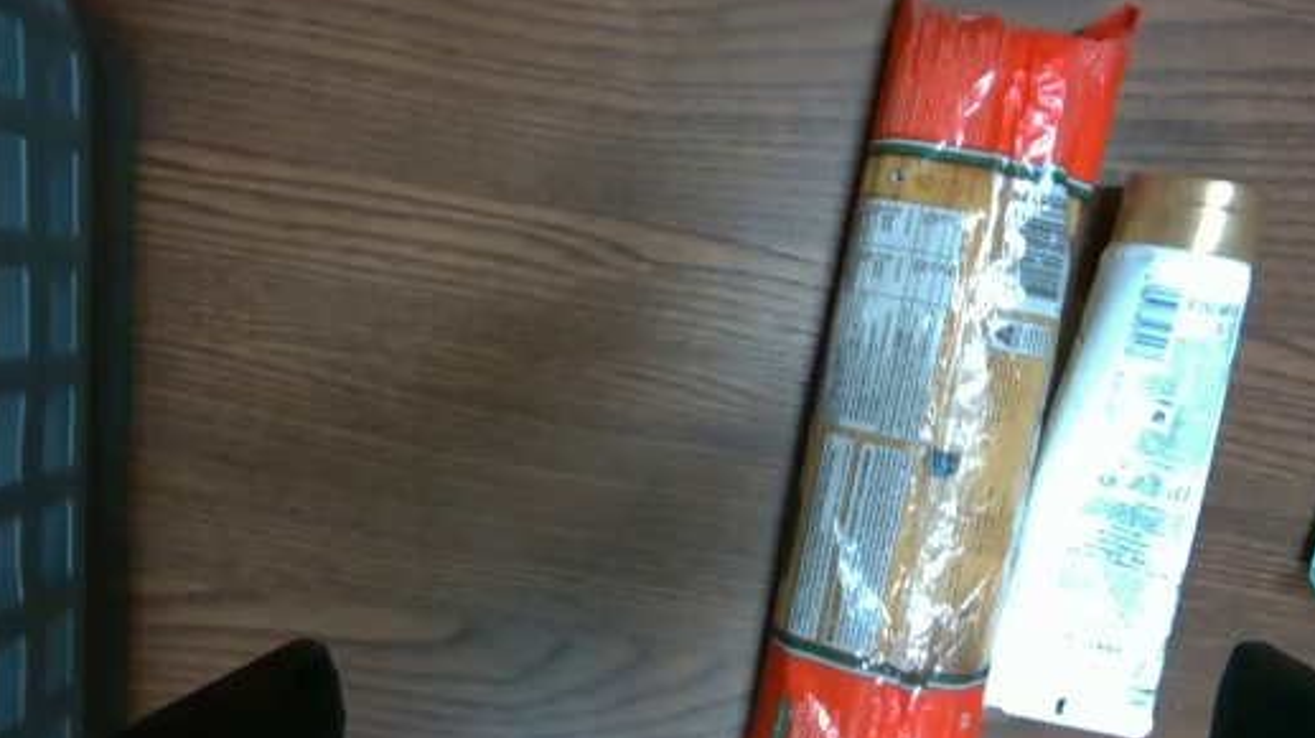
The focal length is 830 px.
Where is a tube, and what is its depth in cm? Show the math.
Location: (1122, 472)
Edges: (1064, 723), (1187, 180)
Size in the image = √((1187 − 1064)² + (723 − 180)²) = 557 px
Real size ≈ 21.0 cm
Distance from the camera = focal length × real size / size in the image = 830 × 21.0 / 557 = 31.3 cm
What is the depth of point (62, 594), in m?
0.26
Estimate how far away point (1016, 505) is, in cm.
30.2
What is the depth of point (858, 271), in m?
0.29
